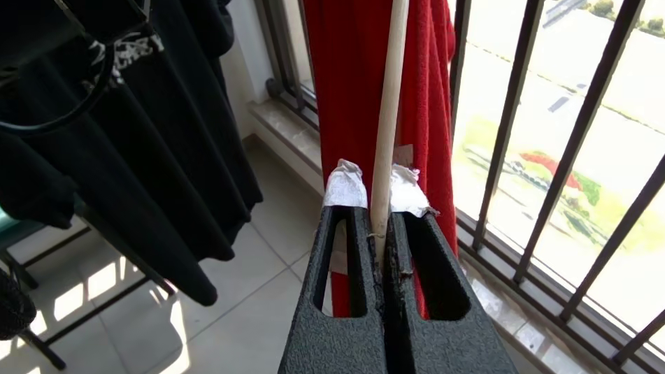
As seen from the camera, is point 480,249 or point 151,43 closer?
point 151,43

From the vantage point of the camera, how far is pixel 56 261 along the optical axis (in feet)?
5.596

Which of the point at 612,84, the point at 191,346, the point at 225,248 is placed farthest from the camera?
the point at 191,346

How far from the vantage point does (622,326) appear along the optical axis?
941 mm

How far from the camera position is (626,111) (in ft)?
2.129

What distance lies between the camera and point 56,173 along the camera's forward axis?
0.597m

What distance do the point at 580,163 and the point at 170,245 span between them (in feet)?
2.376

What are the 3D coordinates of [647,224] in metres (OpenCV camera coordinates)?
(0.512, 0.060, 0.728)

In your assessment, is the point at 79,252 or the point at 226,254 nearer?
the point at 226,254

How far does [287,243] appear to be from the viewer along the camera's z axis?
1640mm

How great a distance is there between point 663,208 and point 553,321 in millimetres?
405

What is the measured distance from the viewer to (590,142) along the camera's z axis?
740mm

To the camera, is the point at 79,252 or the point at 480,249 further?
the point at 79,252

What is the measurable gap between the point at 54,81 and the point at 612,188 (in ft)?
2.832

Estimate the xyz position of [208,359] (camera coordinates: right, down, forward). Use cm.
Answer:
(-38.1, 53.2, 138.5)

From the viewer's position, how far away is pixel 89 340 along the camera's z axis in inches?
58.14

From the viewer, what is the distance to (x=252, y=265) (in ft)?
5.227

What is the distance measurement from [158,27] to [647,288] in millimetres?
958

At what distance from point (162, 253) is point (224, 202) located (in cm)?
16.8

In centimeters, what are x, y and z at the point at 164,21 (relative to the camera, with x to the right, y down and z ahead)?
(-26.5, -26.2, 72.1)

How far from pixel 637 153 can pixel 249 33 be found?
1.215 meters

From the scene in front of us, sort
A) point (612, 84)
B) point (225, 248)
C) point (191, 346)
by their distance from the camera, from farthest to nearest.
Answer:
1. point (191, 346)
2. point (225, 248)
3. point (612, 84)

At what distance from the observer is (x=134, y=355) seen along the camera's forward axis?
1422mm
